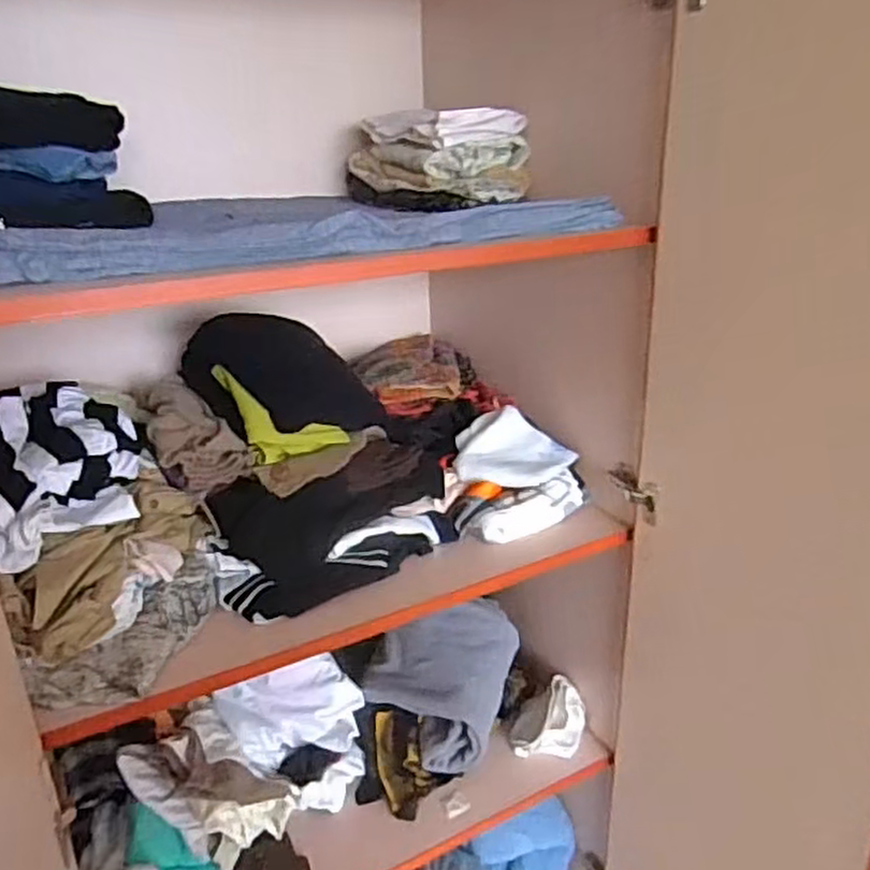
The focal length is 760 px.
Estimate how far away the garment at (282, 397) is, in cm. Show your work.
Edges: (213, 316), (341, 444)
Actual size ~ 27.8 cm
Size in pixels = sqrt((341 - 213)**2 + (444 - 316)**2) = 181 px
Depth = focal length * actual size / size in pixels = 760 * 27.8 / 181 = 116.7 cm
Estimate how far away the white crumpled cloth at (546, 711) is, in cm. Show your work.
Edges: (555, 674), (555, 758)
Actual size ~ 14.9 cm
Size in pixels = 758 - 674 = 84 px
Depth = focal length * actual size / size in pixels = 760 * 14.9 / 84 = 134.8 cm
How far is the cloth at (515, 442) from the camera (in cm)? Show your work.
Edges: (455, 442), (578, 455)
Actual size ~ 19.6 cm
Size in pixels = sqrt((578 - 455)**2 + (455 - 442)**2) = 124 px
Depth = focal length * actual size / size in pixels = 760 * 19.6 / 124 = 120.1 cm
